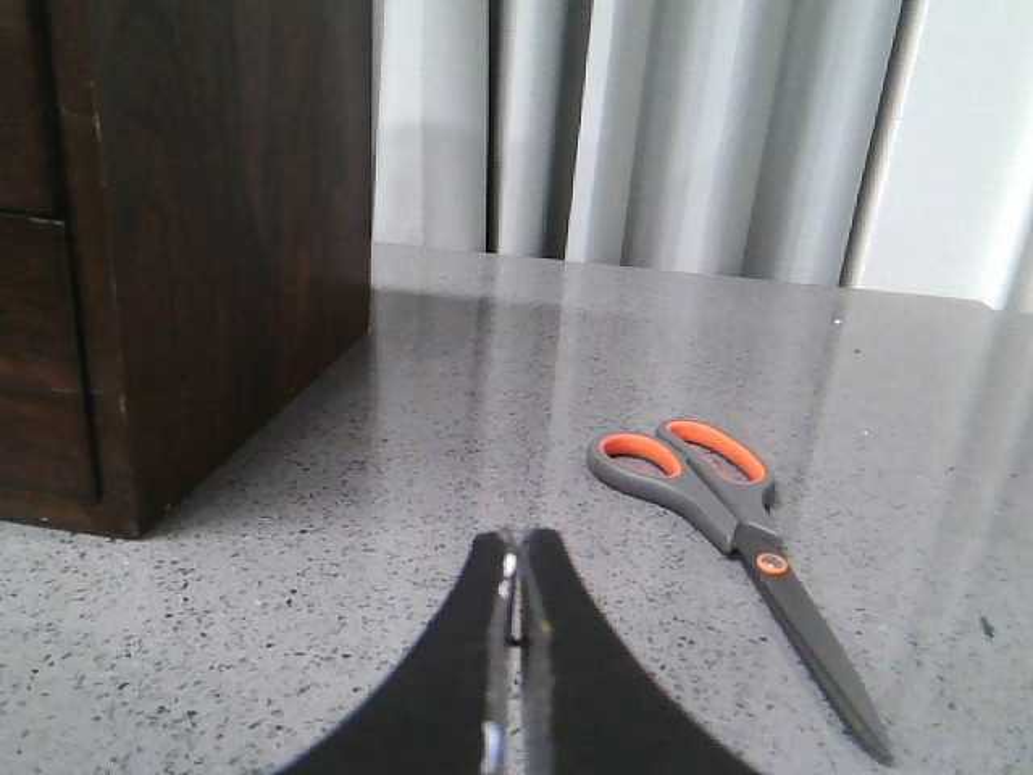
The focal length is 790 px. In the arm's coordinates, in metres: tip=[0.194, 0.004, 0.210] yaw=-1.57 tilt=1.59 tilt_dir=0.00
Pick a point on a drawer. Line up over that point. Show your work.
Drawer: at (44, 443)
Spot straight below the gripper: below the image
Error right in the image ≈ -0.158 m
Error up in the image ≈ 0.147 m
Image right, in the arm's axes = (cos(yaw), sin(yaw)) = (cos(-1.57), sin(-1.57)) = (0.001, -1.000)
Image up, in the arm's axes = (-sin(yaw), cos(yaw)) = (1.000, 0.001)
Move = error right × image right + error up × image up = -0.158 × (0.001, -1.000) + 0.147 × (1.000, 0.001) = (0.147, 0.158) m
Goal = tip + move = (0.194, 0.004) + (0.147, 0.158) = (0.341, 0.162) m
Length of the move = √(0.147² + 0.158²) = 0.216 m
Lined up to begin with (within 0.02 m)? 0.216 ≥ 0.02, so no
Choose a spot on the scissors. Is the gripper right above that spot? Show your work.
Scissors: at (727, 507)
Spot straight below the gripper: below the image
Error right in the image ≈ 0.086 m
Error up in the image ≈ 0.181 m
Image right, in the arm's axes = (cos(yaw), sin(yaw)) = (cos(-1.57), sin(-1.57)) = (0.001, -1.000)
Image up, in the arm's axes = (-sin(yaw), cos(yaw)) = (1.000, 0.001)
Move = error right × image right + error up × image up = 0.086 × (0.001, -1.000) + 0.181 × (1.000, 0.001) = (0.181, -0.086) m
Goal = tip + move = (0.194, 0.004) + (0.181, -0.086) = (0.375, -0.082) m
Length of the move = √(0.181² + (-0.086)²) = 0.200 m
Lined up (within 0.02 m)? 0.200 ≥ 0.02, so no
